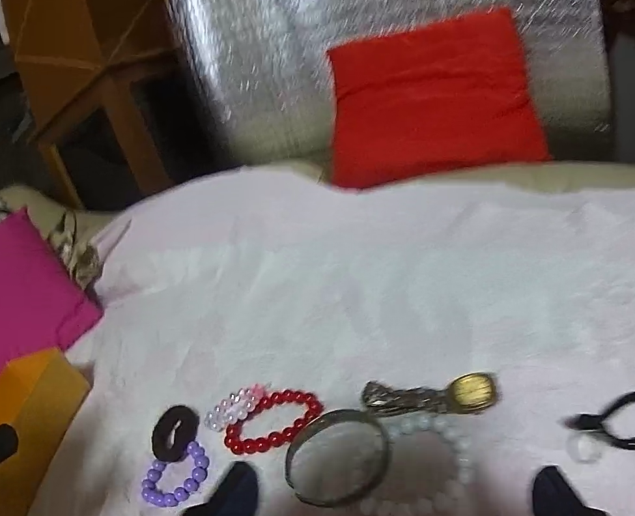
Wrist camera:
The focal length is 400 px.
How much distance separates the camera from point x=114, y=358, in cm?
About 43.8 cm.
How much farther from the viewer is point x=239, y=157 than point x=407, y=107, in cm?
Point x=239, y=157 sits 39.4 cm further back.
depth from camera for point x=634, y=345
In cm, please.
I'd estimate 19.4 cm.
